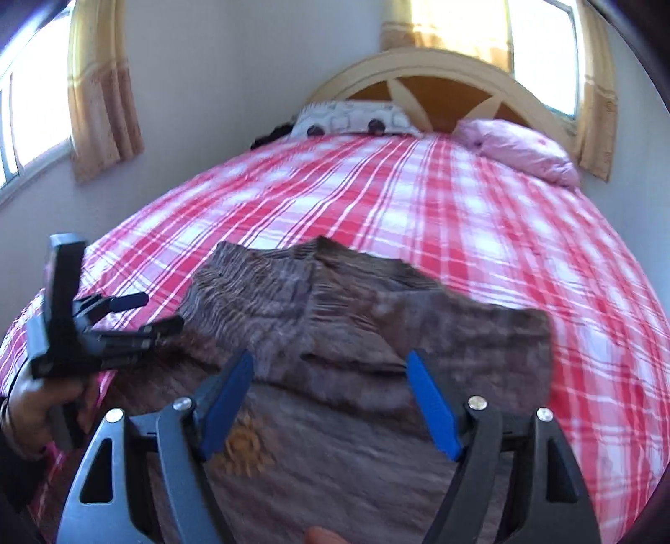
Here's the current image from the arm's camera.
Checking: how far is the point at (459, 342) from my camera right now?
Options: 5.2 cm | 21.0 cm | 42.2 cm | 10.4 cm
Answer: 21.0 cm
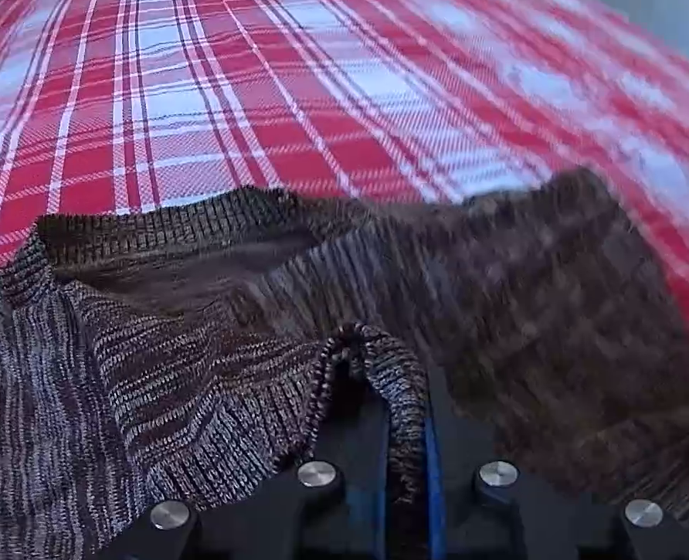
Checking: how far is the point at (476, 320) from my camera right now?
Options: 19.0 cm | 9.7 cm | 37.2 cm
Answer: 19.0 cm
